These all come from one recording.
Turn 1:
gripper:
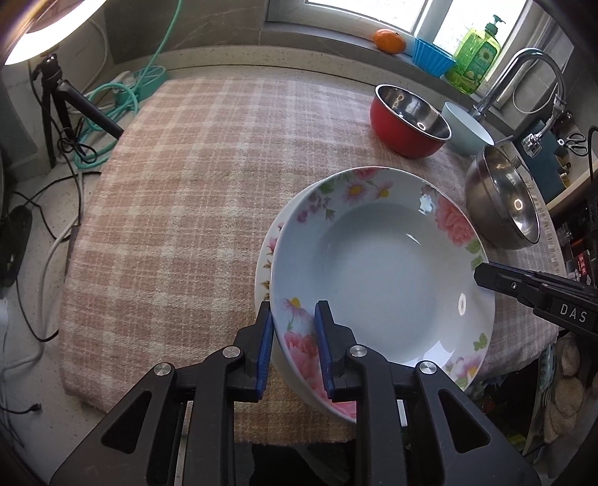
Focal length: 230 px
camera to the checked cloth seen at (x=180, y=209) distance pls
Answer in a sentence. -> The scene depth at the checked cloth seen at (x=180, y=209) is 18.1 cm.
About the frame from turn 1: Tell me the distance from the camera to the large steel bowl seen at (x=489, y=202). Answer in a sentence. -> The camera sees the large steel bowl seen at (x=489, y=202) at a depth of 18.3 cm.
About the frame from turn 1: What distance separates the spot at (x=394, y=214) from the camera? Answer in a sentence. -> The depth of the spot at (x=394, y=214) is 16.7 cm.
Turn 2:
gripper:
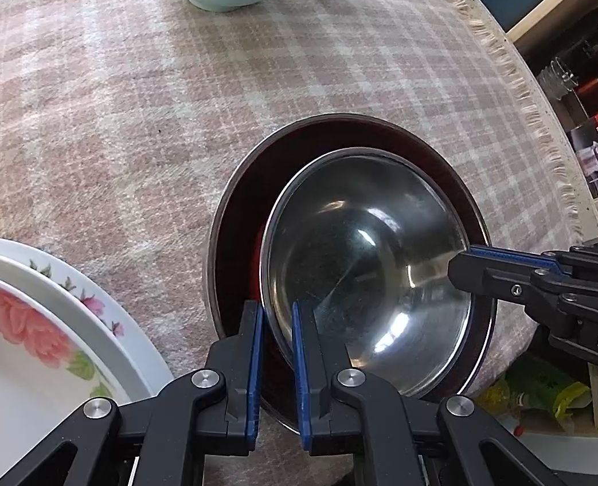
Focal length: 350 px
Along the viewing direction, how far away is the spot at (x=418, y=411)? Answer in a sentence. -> Along the camera's viewing axis, the spot at (x=418, y=411) is 7.4 cm out.
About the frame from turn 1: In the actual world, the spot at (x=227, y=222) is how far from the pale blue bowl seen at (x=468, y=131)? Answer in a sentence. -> Measured in 3D, the distance from the spot at (x=227, y=222) to the pale blue bowl seen at (x=468, y=131) is 35.8 cm.
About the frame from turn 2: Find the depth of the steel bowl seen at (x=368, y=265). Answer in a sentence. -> The camera is separated from the steel bowl seen at (x=368, y=265) by 16.8 cm.
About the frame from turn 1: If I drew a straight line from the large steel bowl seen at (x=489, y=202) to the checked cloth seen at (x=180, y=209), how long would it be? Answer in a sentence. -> Taking depth into account, the large steel bowl seen at (x=489, y=202) and the checked cloth seen at (x=180, y=209) are 31.8 cm apart.
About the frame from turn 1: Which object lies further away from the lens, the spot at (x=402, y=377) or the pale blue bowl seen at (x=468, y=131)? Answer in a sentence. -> Between the spot at (x=402, y=377) and the pale blue bowl seen at (x=468, y=131), the greater distance from the camera belongs to the pale blue bowl seen at (x=468, y=131).
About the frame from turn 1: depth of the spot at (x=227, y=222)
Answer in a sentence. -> Judging by eye, the spot at (x=227, y=222) is 18.3 cm from the camera.
